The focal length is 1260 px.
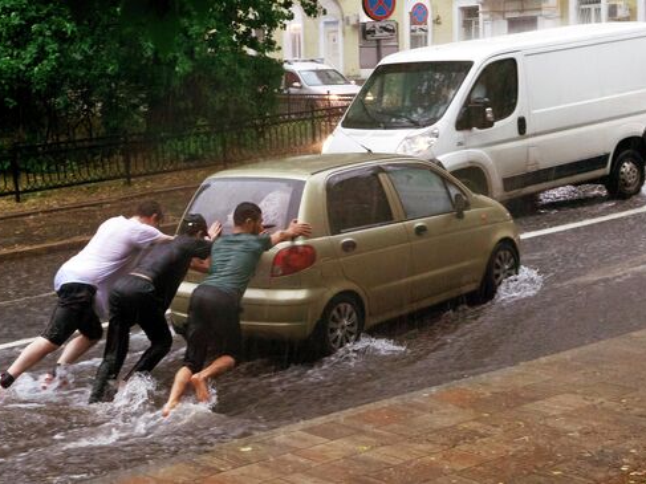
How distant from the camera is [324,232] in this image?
367 inches

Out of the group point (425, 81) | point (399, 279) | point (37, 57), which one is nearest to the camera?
point (399, 279)

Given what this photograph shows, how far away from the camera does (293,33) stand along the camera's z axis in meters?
47.9

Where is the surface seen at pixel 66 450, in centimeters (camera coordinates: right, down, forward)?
(-152, 124, 744)

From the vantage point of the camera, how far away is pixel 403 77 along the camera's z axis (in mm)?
15136

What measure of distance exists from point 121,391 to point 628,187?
952cm

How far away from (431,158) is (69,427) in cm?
692

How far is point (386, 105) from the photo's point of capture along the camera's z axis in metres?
15.1

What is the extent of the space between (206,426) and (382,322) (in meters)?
2.55

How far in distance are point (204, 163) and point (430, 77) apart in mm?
6683

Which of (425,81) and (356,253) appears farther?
(425,81)

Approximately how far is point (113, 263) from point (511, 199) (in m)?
7.95

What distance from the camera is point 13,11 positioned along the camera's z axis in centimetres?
2055

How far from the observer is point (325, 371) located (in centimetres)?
910

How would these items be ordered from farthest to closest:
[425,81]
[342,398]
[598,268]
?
1. [425,81]
2. [598,268]
3. [342,398]

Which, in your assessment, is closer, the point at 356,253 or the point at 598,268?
the point at 356,253

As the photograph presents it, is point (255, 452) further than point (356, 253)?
No

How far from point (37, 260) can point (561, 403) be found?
29.6 ft

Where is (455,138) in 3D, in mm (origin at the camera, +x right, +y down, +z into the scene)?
(1505, -1175, 14339)

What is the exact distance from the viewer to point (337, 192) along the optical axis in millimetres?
9578

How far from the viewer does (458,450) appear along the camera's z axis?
6562mm

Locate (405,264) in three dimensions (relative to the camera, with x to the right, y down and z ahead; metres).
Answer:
(0.65, 0.18, 9.91)

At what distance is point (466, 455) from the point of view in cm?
646
